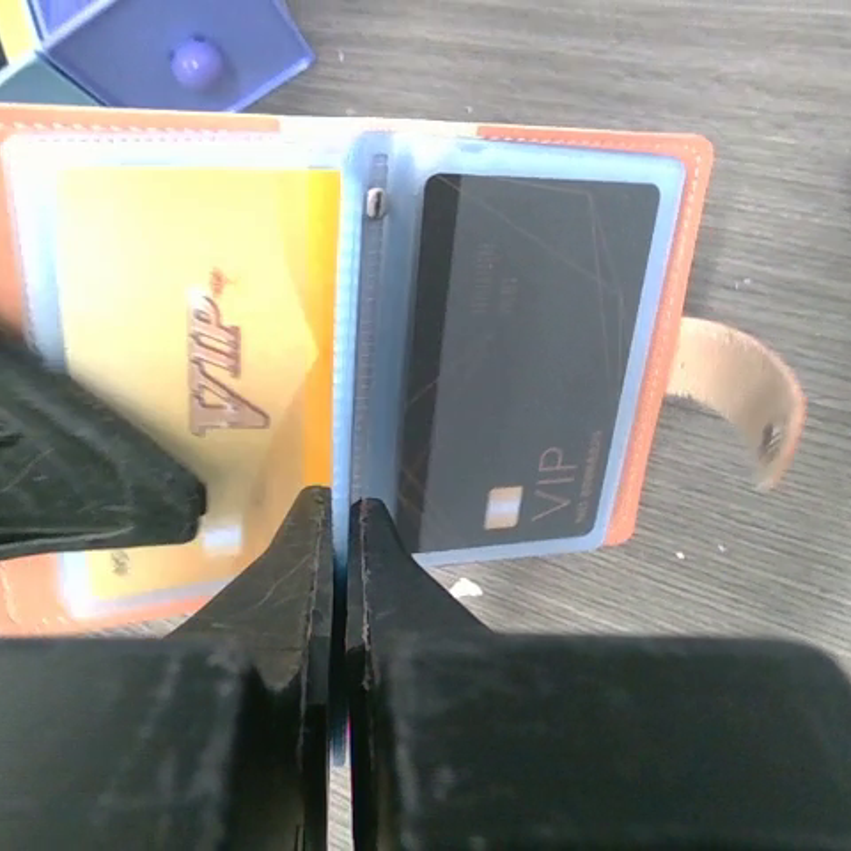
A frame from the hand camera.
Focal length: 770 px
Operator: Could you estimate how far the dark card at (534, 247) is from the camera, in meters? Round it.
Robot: ~0.15 meters.
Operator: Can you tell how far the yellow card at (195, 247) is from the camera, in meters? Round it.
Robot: ~0.14 meters.
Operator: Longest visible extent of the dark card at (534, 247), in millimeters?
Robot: ~75 millimeters.
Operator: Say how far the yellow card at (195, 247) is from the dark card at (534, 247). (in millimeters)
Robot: ~63 millimeters.
